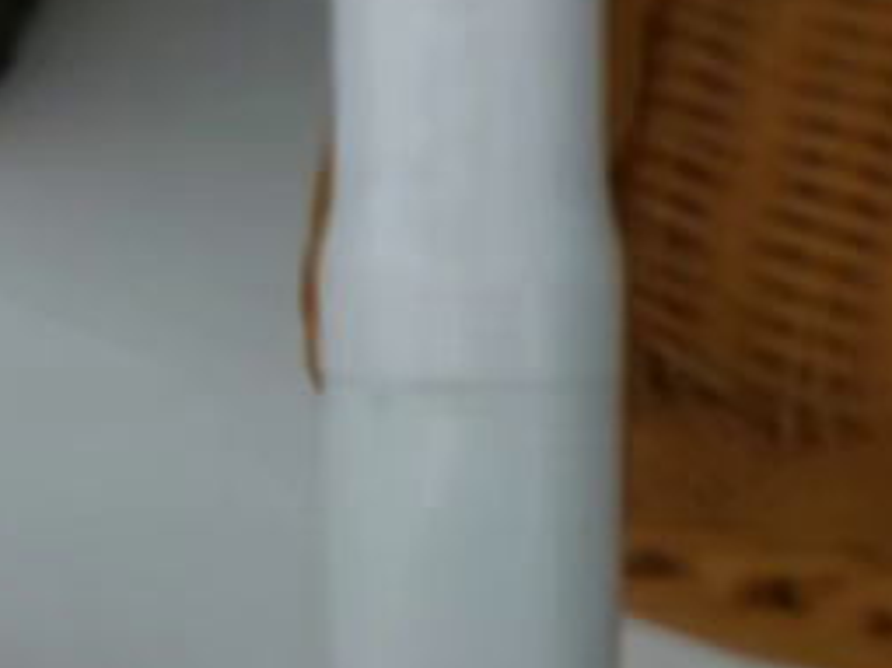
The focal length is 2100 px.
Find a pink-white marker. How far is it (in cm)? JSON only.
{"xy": [473, 243], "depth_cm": 9.8}
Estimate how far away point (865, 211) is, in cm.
30.2
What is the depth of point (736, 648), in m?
0.247
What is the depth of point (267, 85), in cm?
32.7
